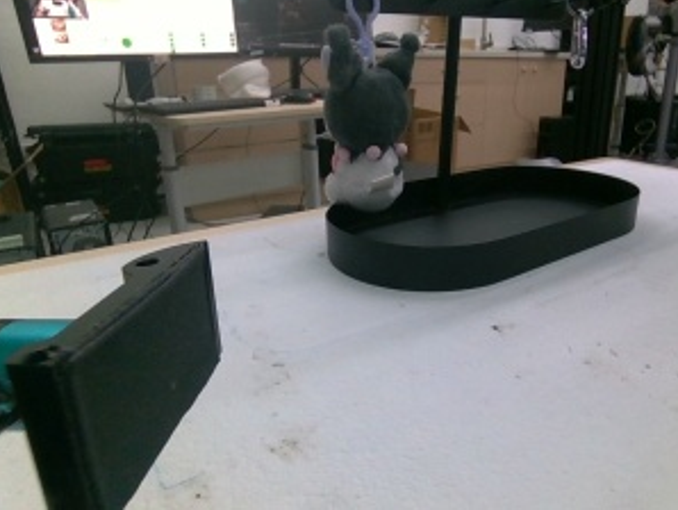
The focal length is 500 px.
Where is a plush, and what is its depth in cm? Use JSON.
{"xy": [367, 103], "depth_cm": 33.4}
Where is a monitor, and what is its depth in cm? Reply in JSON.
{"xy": [103, 12], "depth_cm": 139.4}
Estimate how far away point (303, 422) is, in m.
0.197
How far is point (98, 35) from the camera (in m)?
1.401
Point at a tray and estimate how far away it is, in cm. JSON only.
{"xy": [481, 226], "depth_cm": 42.3}
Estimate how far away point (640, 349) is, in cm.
24.5
